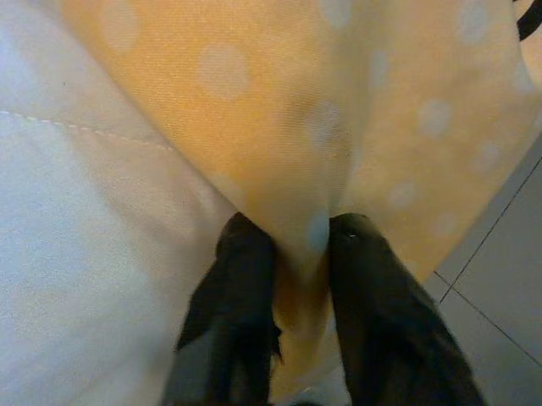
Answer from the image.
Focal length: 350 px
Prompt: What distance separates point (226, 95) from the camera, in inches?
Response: 2.6 in

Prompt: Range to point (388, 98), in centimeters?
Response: 9.1 cm

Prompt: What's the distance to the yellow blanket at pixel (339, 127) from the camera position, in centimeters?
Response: 7.3 cm

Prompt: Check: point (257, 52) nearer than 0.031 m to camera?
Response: No

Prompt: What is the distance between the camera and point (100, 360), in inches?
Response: 3.7 in

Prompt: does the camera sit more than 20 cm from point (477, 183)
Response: No

